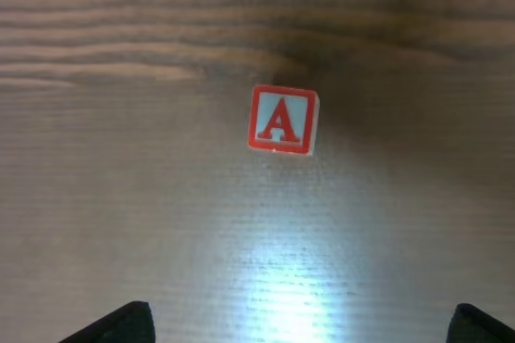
Question: Planning a pinch grasp: is the red-printed block narrower than the 7 centimeters finger gap?
Answer: Yes

Question: the depth at the red-printed block?
Answer: 16.3 centimeters

